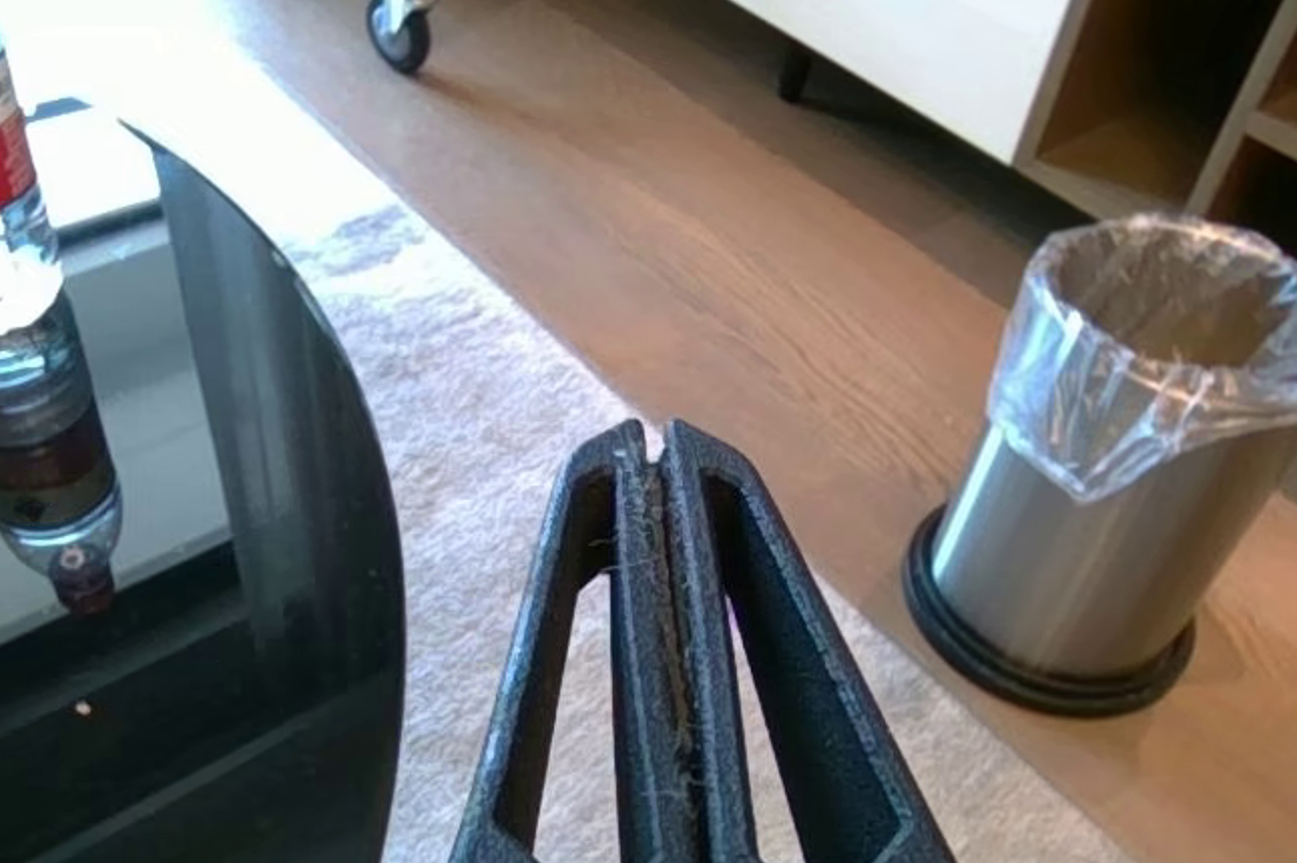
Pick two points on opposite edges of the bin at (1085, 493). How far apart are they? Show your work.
Actual size ≈ 37.3 cm
Edge pixels: (957, 668), (1271, 243)
Apparent size = √((1271 - 957)² + (668 - 243)²) = 528 px
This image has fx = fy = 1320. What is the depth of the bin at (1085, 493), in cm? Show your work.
Depth = focal length · actual size / apparent size = 1320 · 37.3 / 528 = 93.2 cm
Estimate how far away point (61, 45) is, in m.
1.618
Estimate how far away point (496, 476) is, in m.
1.144
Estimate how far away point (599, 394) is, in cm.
122.9
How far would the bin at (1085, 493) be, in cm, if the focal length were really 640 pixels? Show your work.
Depth = focal length · actual size / apparent size = 640 · 37.3 / 528 = 45.2 cm
